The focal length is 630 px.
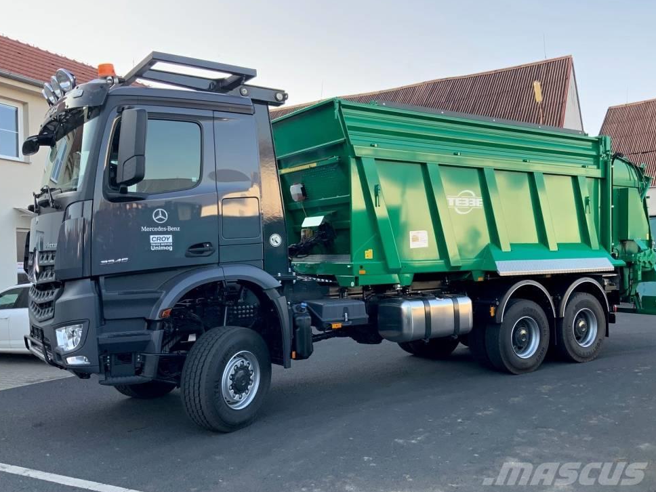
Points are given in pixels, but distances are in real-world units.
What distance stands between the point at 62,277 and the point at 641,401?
573 cm

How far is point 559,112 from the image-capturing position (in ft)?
87.1

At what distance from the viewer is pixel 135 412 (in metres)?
6.61

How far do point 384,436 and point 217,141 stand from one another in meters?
3.05

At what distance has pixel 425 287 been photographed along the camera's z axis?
785cm

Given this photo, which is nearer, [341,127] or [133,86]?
[133,86]

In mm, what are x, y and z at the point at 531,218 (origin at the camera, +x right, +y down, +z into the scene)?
(2737, -369, 8471)

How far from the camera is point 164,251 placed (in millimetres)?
5452

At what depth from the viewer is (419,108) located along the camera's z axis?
739cm

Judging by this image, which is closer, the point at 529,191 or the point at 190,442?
the point at 190,442

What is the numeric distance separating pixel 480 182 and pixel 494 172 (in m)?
0.27

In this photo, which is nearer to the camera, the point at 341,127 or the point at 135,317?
the point at 135,317

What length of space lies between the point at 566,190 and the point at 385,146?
332 cm

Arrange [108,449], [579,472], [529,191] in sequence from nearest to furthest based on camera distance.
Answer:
1. [579,472]
2. [108,449]
3. [529,191]

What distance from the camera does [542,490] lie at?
4.28 meters

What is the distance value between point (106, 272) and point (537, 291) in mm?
5672

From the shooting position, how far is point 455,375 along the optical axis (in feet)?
26.7

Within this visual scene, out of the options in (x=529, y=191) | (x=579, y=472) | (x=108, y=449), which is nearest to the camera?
(x=579, y=472)

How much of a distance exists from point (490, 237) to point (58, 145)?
514cm

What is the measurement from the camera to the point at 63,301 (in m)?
5.14

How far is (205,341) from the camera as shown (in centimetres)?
555

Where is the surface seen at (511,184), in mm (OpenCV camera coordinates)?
(2416, -805, 8277)

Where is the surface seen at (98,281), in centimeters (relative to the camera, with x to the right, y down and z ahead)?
(-190, 29, 522)
